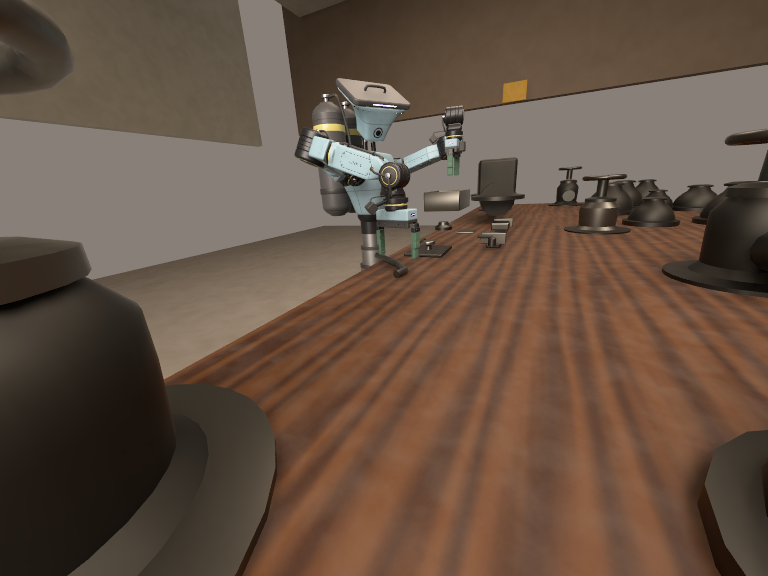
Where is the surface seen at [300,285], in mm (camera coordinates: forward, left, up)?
(3784, 1042, 31)

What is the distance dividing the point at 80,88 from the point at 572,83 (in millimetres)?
9532

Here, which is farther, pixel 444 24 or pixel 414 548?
pixel 444 24

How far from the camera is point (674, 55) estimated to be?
5.115m

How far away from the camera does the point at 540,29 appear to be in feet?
18.765

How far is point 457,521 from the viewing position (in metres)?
0.246

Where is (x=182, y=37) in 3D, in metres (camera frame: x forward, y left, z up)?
(7.533, 5.005, 6.222)

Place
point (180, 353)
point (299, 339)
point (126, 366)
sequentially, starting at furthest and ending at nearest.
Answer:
point (180, 353) > point (299, 339) > point (126, 366)

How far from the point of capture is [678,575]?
8.09 inches

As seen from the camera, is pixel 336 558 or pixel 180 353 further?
pixel 180 353

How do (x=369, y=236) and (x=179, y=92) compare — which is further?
(x=179, y=92)

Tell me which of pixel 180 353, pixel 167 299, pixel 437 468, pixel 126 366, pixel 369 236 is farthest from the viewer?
pixel 167 299

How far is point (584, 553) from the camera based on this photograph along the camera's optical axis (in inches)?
8.68

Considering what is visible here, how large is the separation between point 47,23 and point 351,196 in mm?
1258

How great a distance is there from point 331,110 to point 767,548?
5.006ft

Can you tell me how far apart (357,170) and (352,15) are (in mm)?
8615

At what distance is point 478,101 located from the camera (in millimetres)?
6495

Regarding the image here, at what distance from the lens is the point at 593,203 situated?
1.403 metres

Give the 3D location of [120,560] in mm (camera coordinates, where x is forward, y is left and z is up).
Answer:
(209, 182, -188)

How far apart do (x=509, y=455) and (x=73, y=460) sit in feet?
1.123

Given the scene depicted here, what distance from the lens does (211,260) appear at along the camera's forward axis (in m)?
5.593

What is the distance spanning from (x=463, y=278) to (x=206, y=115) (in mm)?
10083

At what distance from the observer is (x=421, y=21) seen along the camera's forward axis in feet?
21.244
